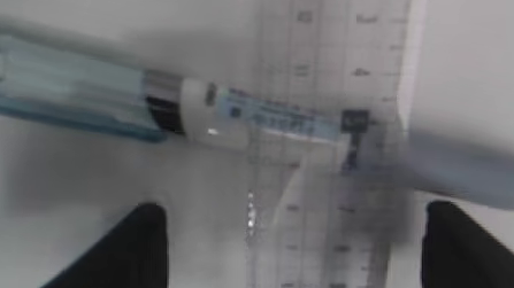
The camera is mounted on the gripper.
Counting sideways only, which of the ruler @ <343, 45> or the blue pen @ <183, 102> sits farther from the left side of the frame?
the ruler

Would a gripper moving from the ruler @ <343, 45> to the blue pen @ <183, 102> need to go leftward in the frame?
yes

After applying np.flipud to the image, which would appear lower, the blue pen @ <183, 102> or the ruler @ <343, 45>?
the ruler

